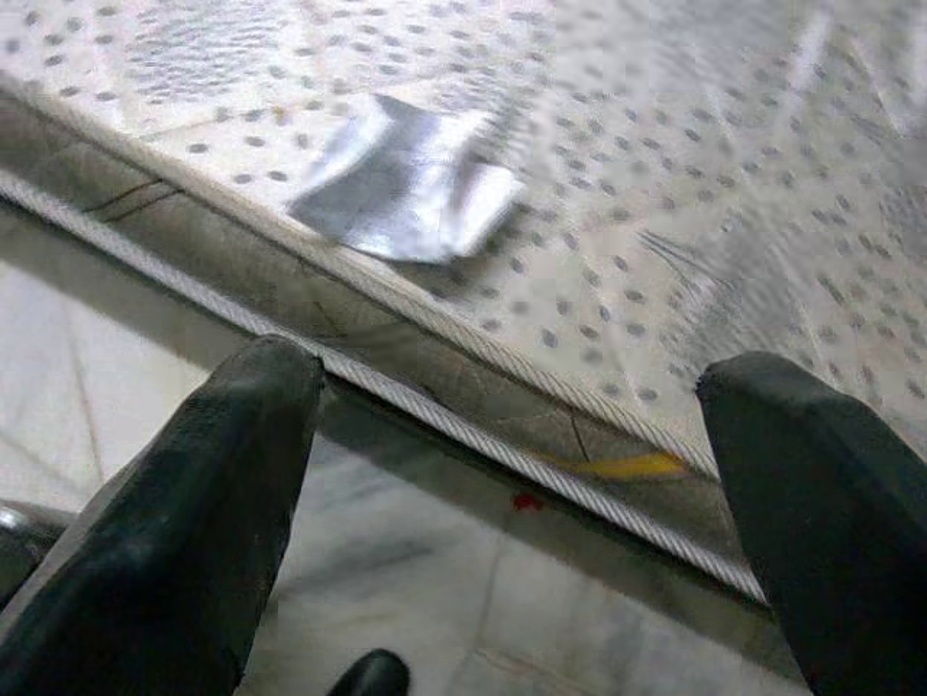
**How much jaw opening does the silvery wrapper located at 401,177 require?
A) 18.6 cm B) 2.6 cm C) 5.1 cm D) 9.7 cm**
D

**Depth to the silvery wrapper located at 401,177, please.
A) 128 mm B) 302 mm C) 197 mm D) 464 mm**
B

